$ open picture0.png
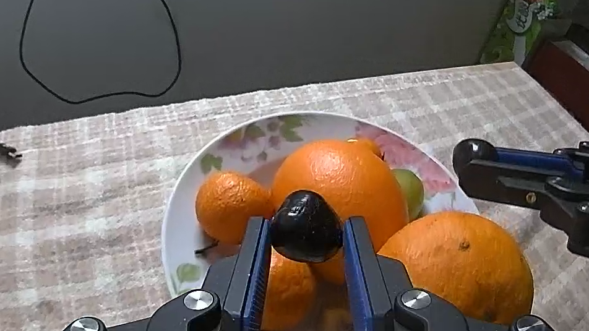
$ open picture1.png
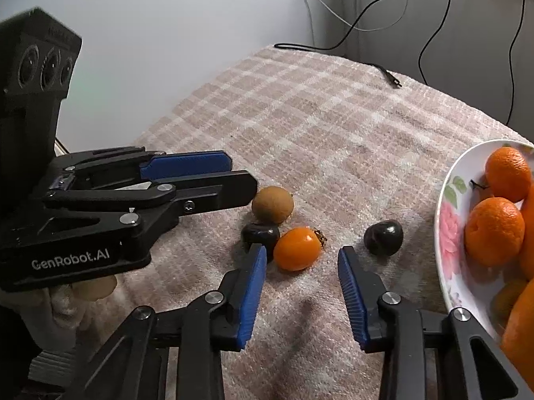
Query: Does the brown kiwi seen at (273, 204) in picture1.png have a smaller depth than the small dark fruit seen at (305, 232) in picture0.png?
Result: No
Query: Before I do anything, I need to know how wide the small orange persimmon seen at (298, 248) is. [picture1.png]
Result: 1.0 inches
